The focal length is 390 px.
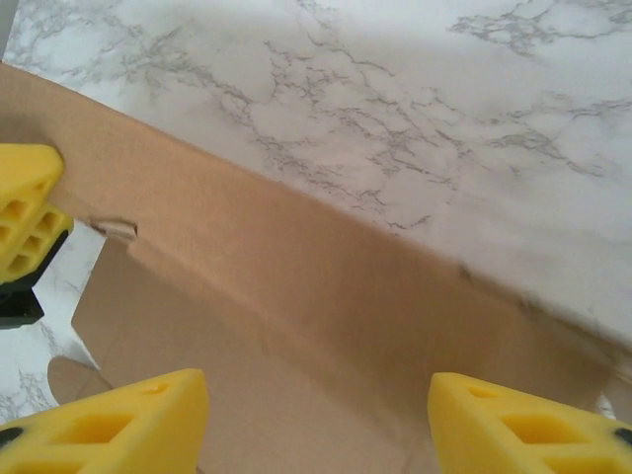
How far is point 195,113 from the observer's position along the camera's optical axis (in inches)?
14.02

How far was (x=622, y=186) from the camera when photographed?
223mm

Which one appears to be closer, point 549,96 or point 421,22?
point 549,96

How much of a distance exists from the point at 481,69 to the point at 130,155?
229mm

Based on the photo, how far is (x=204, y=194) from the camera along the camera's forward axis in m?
0.15

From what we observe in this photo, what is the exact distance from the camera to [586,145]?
23.2 centimetres

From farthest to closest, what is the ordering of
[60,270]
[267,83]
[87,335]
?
[60,270] > [87,335] > [267,83]

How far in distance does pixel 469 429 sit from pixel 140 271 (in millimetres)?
329

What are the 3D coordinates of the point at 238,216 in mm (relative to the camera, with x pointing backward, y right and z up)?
(-151, -30, 9)

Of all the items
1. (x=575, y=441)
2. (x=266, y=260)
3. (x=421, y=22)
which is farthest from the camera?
(x=421, y=22)

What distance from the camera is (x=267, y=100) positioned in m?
0.33

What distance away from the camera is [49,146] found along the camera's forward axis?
0.18m

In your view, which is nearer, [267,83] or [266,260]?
[266,260]

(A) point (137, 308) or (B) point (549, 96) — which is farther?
(A) point (137, 308)

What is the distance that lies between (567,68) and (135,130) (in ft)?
0.83

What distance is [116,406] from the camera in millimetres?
74

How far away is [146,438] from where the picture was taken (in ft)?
0.22

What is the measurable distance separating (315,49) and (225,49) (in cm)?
9.2

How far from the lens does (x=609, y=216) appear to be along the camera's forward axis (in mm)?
223

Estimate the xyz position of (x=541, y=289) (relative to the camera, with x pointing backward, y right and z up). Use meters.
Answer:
(-0.232, 0.136, -0.030)

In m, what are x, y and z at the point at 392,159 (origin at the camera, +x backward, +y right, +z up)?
(-0.278, 0.055, 0.058)

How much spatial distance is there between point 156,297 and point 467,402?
1.010 ft

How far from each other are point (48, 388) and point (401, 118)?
417 mm
